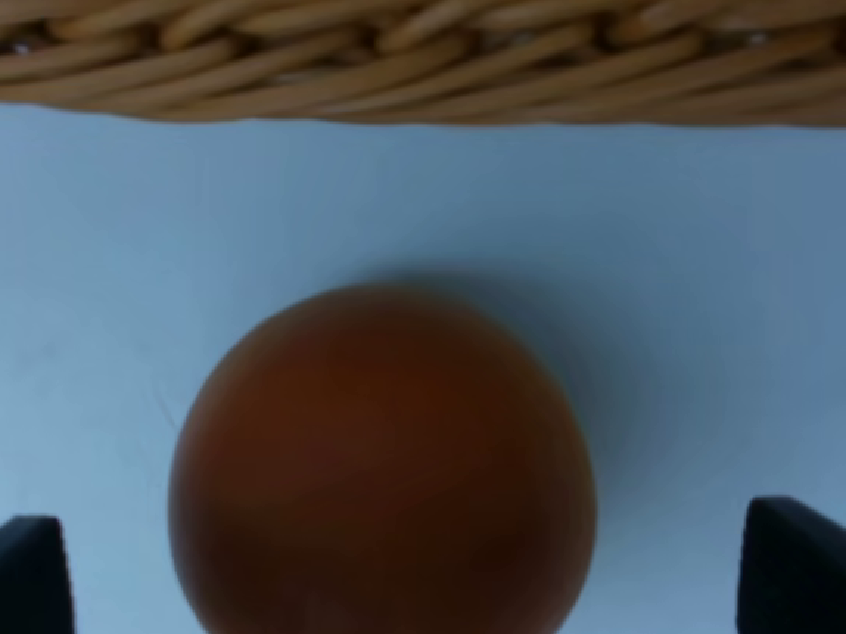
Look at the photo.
If the end effector should aim straight at the peach @ (x=382, y=475), what in-plane move is needed (cm)?
Left by 0.3 centimetres, up by 1.0 centimetres
i need the depth for the peach @ (x=382, y=475)
Give it in cm.
11.9 centimetres
